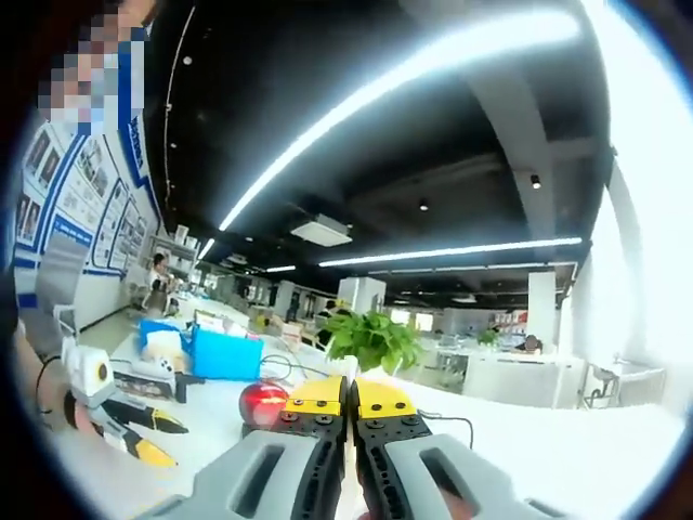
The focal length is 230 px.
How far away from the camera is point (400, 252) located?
4.607 m

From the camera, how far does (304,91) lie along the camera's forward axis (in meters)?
1.680

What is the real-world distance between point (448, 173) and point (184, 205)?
216.67 inches

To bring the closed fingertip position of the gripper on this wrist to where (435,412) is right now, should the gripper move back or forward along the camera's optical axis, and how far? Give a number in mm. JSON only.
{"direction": "forward", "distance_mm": 476}

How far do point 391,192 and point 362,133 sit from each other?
1027 millimetres

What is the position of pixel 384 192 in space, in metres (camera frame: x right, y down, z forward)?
(0.342, -1.040, 3.059)

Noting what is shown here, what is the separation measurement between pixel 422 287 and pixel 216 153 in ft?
16.646

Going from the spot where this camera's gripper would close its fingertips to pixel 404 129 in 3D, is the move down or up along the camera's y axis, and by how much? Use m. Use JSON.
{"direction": "up", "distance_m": 1.459}

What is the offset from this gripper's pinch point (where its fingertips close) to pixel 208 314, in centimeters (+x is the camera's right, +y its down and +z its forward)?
(-44.7, 8.1, 41.7)

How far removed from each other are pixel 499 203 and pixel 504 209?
0.168 meters

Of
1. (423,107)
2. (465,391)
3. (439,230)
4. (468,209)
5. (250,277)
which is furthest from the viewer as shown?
(250,277)

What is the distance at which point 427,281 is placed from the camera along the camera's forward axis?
5.280 meters

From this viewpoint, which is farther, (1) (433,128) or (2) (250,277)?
(2) (250,277)

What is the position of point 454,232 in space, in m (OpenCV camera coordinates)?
(1.559, -0.578, 3.563)

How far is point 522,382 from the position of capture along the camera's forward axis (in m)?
0.696

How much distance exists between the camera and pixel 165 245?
4.096 metres

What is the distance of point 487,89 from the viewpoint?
1.258 metres

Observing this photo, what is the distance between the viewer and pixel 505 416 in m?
0.517

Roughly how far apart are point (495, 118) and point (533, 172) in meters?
0.868

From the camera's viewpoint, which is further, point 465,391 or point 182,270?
point 182,270

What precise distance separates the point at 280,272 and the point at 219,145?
3.675m

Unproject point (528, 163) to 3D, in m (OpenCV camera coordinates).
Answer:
(1.831, -1.132, 1.802)

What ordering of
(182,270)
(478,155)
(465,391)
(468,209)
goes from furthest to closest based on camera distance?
(182,270) → (468,209) → (478,155) → (465,391)

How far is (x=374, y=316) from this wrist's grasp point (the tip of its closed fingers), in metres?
0.679

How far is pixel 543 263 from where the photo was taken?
372.9cm

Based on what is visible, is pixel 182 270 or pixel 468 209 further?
pixel 182 270

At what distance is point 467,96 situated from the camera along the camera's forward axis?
57.10 inches
